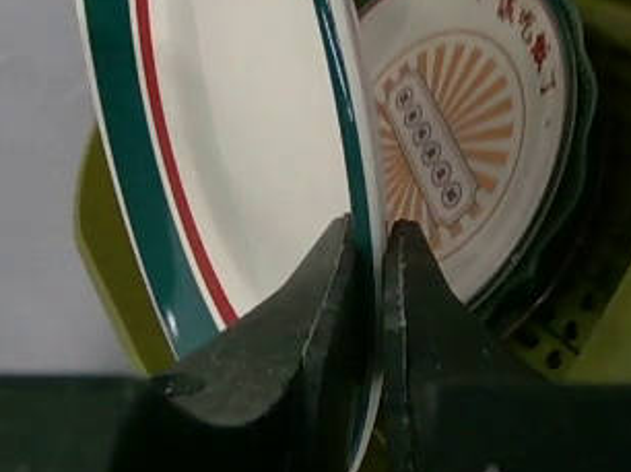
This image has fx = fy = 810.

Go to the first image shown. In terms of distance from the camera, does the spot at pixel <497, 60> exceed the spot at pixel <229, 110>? Yes.
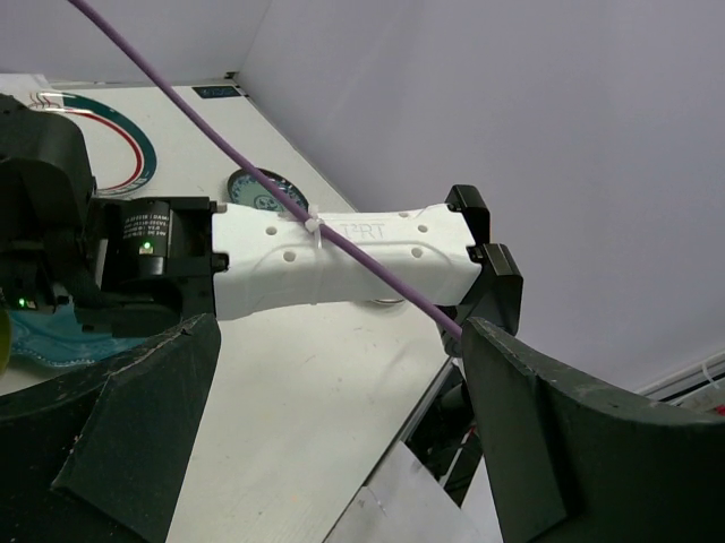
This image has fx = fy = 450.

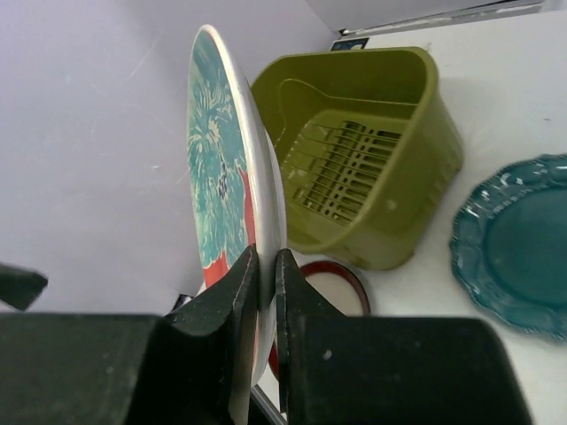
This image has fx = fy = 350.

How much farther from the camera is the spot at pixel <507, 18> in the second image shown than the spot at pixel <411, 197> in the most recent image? 10.9 in.
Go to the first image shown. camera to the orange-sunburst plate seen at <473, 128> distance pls 13.7 in.
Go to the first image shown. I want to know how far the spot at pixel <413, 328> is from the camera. 3.7 in.
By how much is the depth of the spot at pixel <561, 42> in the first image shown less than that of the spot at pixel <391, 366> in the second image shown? 14.6 in.
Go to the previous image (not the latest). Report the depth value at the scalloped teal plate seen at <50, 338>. 17.1 in.
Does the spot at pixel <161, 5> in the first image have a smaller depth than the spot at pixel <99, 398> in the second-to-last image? No.
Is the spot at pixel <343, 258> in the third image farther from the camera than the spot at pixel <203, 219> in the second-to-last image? Yes.
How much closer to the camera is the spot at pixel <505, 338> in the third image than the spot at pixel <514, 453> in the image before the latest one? 2.7 in.
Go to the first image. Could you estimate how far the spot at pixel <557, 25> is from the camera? 12.4 in.
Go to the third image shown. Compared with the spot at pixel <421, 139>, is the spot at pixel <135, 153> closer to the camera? No.
